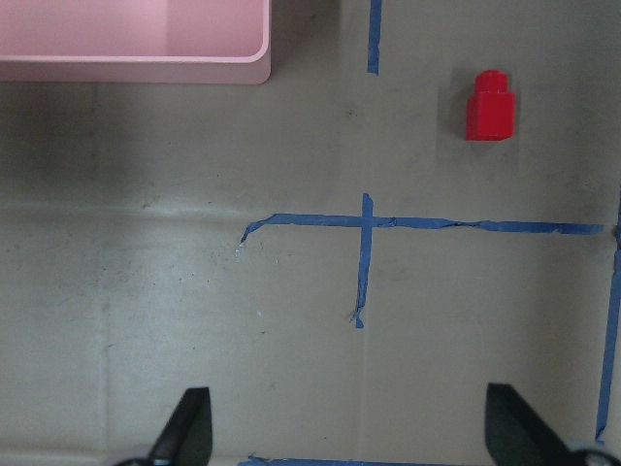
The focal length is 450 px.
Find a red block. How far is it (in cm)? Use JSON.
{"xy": [490, 121], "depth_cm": 38.0}
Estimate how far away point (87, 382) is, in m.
0.43
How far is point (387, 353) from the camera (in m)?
0.43
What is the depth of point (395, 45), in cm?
40.6
